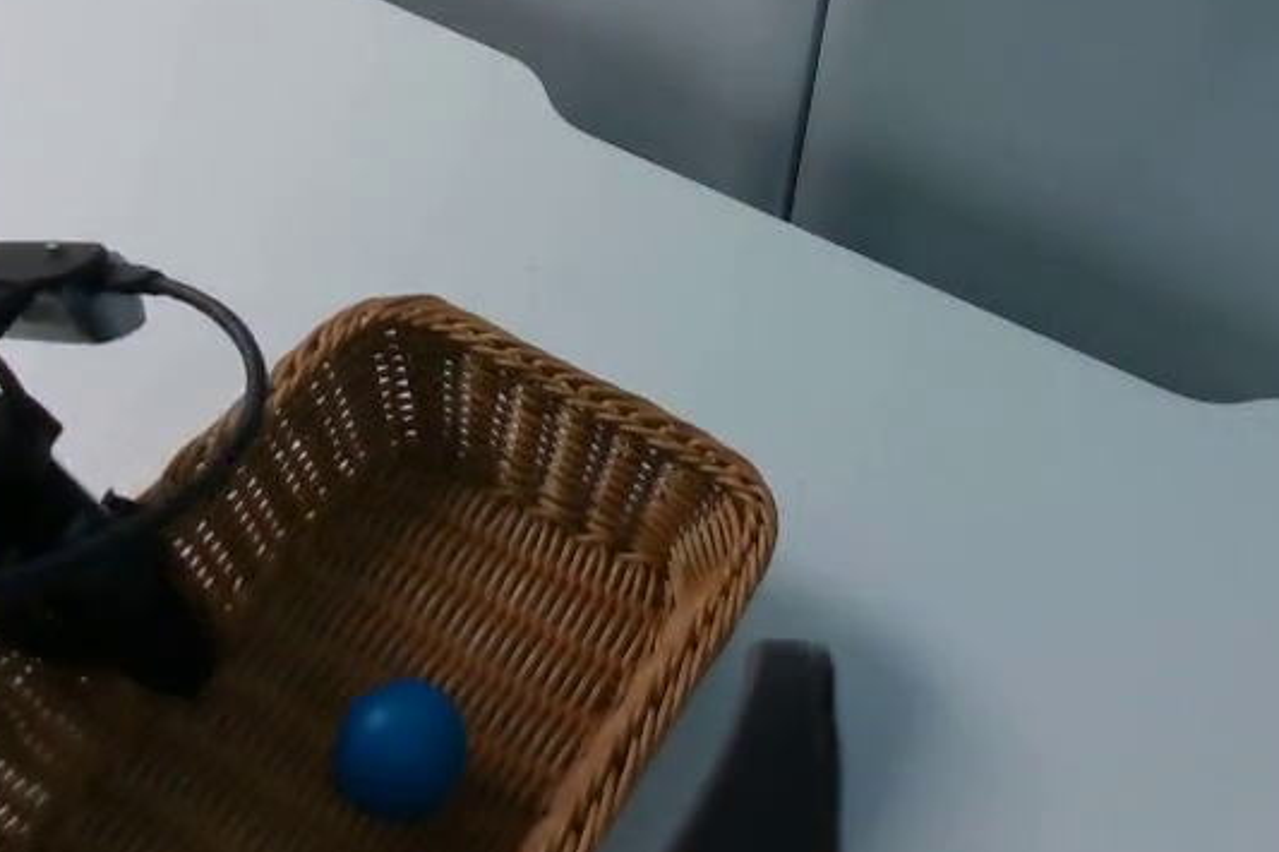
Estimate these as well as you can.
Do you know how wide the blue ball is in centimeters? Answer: About 4.3 cm.
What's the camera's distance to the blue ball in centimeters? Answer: It's roughly 48.2 cm from the lens.
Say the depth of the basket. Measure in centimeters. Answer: Close to 58.7 cm.
